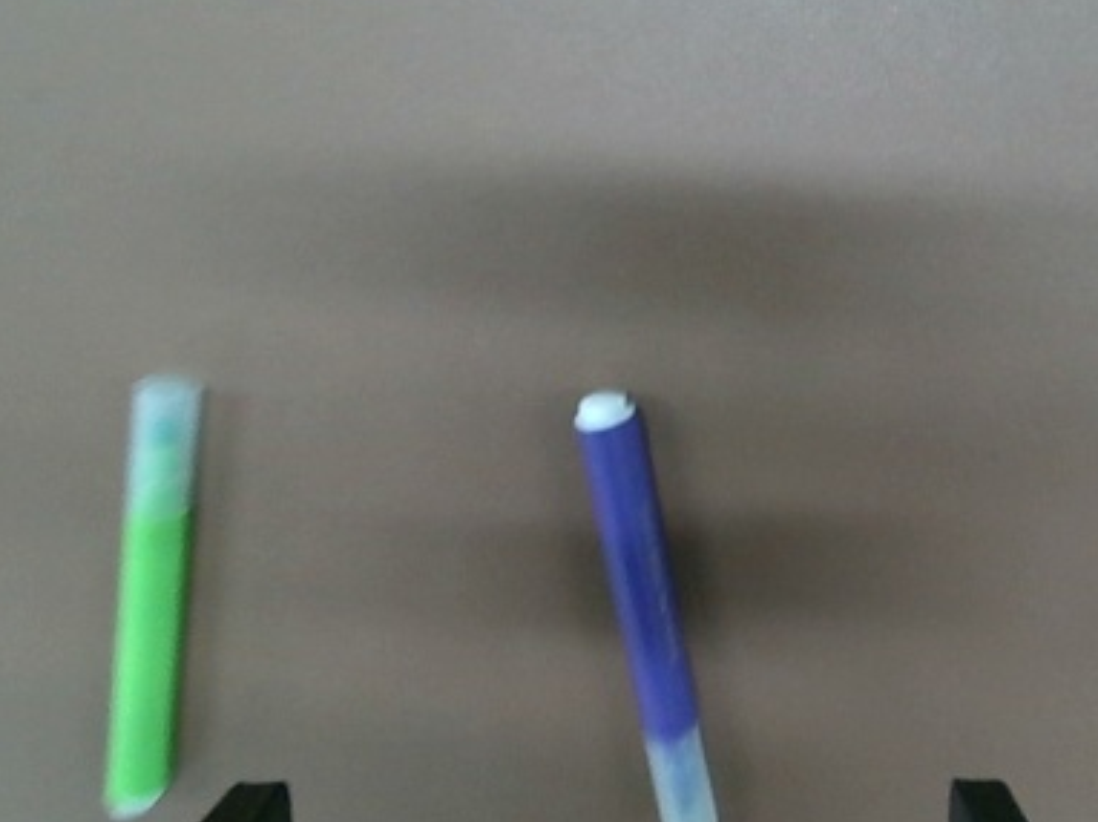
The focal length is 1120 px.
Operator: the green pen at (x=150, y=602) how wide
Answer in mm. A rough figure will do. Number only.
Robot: 19
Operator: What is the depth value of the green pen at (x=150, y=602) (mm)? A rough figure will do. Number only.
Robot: 306
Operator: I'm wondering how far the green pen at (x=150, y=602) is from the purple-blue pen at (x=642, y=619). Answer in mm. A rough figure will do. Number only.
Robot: 137
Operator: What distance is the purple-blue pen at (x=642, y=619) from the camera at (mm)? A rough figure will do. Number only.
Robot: 292
